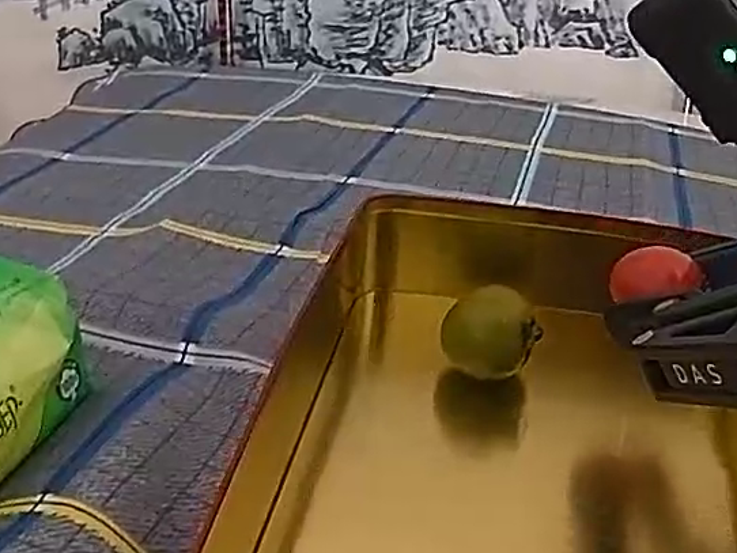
Q1. An instruction says 'move ___ from the red fruit @ column 647, row 273 to reach the green fruit @ column 490, row 334' in the camera's view. Which word would make it wrong, left or right?
A. right
B. left
A1. A

Q2. If a laser pointer's dot moved from the green fruit @ column 490, row 334 to the red fruit @ column 647, row 273 on a screen displaying this picture, would it travel left or right?
A. right
B. left
A2. A

